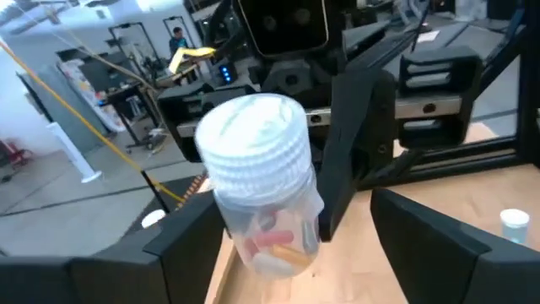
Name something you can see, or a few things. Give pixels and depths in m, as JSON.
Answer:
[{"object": "bottle", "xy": [268, 212], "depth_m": 0.077}]

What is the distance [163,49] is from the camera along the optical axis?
5064mm

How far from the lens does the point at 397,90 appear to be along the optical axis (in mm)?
152

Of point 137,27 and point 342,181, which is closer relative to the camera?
point 342,181

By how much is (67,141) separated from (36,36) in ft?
6.837

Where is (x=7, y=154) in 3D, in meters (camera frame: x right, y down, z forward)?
(-5.021, -0.022, 5.127)

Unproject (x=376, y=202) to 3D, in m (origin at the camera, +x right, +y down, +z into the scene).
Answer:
(0.039, 0.018, 0.102)

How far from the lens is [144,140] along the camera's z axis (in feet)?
14.408

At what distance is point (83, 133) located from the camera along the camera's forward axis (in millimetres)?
5030

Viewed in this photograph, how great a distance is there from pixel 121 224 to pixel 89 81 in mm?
2731

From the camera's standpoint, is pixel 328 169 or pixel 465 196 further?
pixel 465 196

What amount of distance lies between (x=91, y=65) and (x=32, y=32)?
140.8 centimetres

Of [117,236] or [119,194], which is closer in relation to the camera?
[117,236]

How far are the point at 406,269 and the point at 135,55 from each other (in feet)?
17.418

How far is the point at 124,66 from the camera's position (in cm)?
436.1

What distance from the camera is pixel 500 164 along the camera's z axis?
0.485m

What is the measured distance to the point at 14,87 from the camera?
4.814 meters

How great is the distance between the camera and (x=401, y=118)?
0.162 meters
